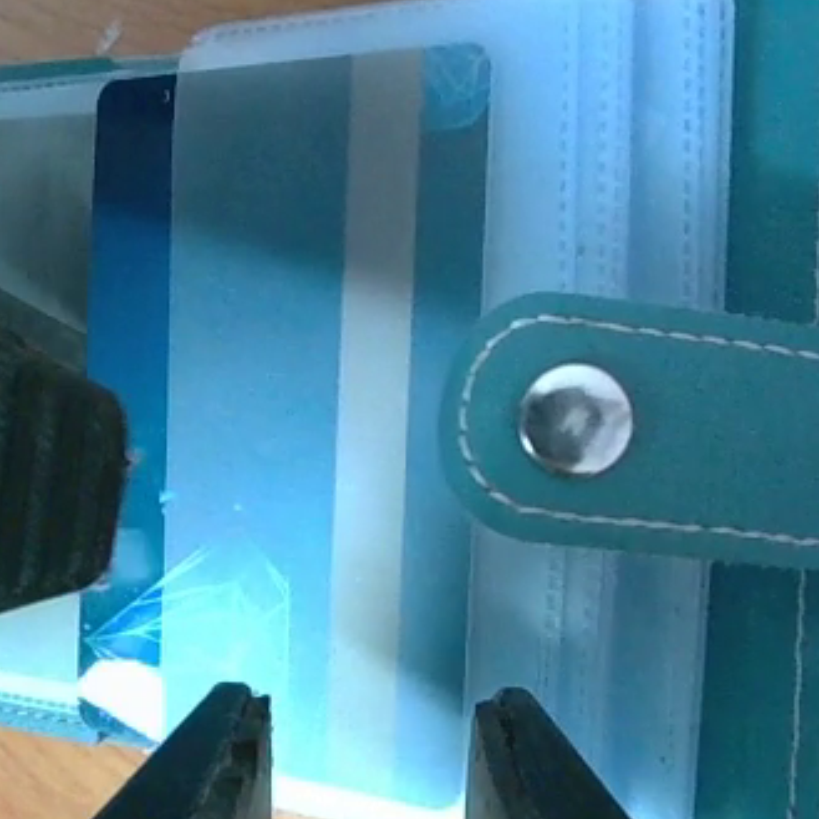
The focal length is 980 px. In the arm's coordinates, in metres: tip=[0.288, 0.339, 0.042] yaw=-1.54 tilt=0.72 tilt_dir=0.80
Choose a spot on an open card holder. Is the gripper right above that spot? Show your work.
Open card holder: at (782, 175)
Going straight down, the gripper lands at: (438, 695)
Offset right in the image ≈ 0.034 m
Offset up in the image ≈ 0.055 m
Image right, in the arm's axes = (cos(yaw), sin(yaw)) = (cos(-1.54), sin(-1.54)) = (0.031, -1.000)
Image up, in the arm's axes = (-sin(yaw), cos(yaw)) = (1.000, 0.031)
Move = offset right * image right + offset up * image up = 0.034 * (0.031, -1.000) + 0.055 * (1.000, 0.031) = (0.056, -0.032) m
Goal = tip + move = (0.288, 0.339) + (0.056, -0.032) = (0.344, 0.307) m
Distance to move = sqrt(0.056^2 + (-0.032)^2) = 0.064 m
Lined up (within 0.02 m)? 0.064 >= 0.02, so no
